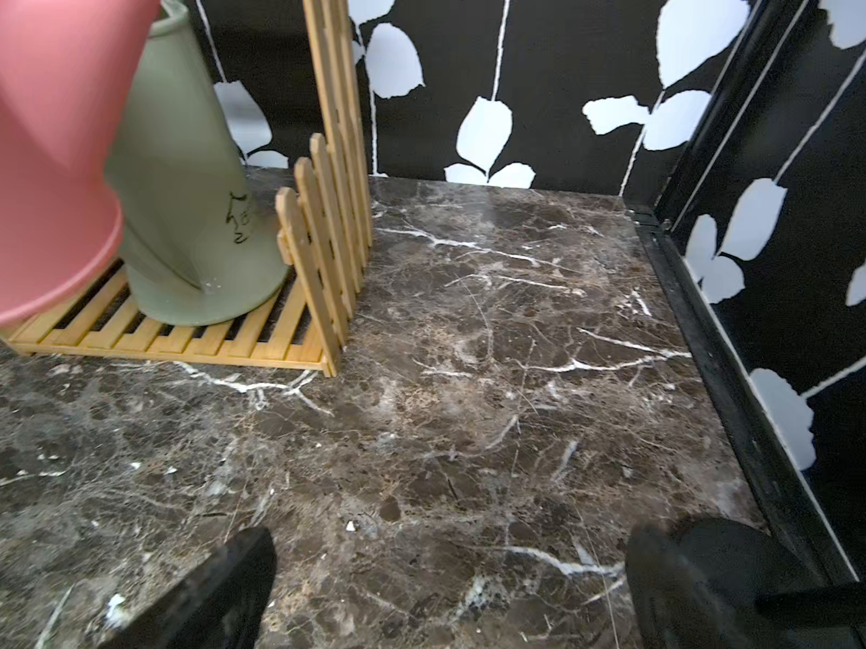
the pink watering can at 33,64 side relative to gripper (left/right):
Left
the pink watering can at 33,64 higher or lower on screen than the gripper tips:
Higher
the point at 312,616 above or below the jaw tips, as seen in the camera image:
Below
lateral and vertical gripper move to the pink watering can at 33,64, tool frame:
13.7 cm left, then 10.9 cm up
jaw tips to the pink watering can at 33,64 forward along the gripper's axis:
8.1 cm
